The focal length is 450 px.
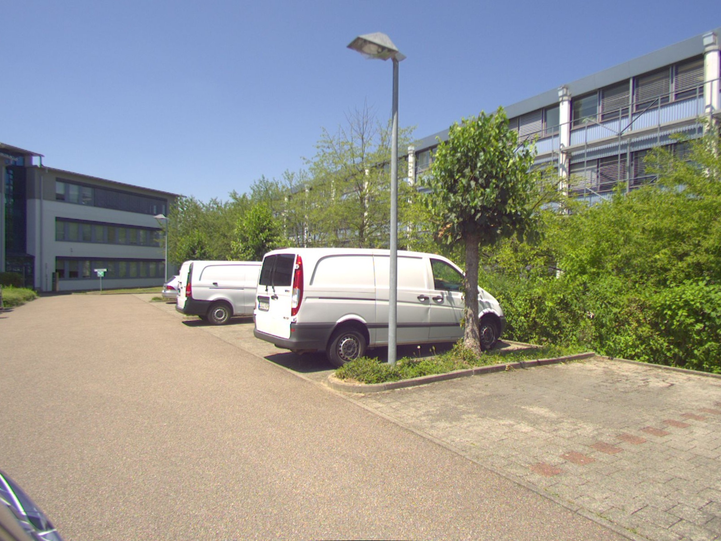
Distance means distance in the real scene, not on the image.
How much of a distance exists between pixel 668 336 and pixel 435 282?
3915 millimetres

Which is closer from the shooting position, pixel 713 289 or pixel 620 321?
pixel 713 289

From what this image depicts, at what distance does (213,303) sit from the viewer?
13.4 m

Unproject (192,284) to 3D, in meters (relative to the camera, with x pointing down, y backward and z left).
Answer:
(0.40, -12.89, 4.79)

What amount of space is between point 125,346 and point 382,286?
5.74 meters

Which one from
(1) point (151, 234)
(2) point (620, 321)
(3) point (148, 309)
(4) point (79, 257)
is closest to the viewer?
(2) point (620, 321)

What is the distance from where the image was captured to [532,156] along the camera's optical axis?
696cm

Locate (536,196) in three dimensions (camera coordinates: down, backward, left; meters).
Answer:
(-1.06, -6.59, -2.61)

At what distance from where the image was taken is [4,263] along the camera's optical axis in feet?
110

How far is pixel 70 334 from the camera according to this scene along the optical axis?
463 inches

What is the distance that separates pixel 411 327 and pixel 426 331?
32 centimetres

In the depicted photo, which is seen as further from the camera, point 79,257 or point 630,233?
point 79,257

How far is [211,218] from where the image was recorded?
4177 cm

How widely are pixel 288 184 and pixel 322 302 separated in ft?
98.6

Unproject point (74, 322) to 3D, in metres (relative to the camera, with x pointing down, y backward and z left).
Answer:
(1.66, -15.10, 9.49)

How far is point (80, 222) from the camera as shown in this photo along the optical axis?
131 ft

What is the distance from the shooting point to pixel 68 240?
39105 millimetres

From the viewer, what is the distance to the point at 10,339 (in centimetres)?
1092

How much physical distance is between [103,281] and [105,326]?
1293 inches

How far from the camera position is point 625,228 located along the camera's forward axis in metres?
9.28

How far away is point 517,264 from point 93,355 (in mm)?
10162

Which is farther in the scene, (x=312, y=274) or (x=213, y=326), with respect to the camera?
(x=213, y=326)

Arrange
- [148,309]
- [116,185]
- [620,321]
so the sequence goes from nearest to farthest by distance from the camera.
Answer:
1. [620,321]
2. [148,309]
3. [116,185]
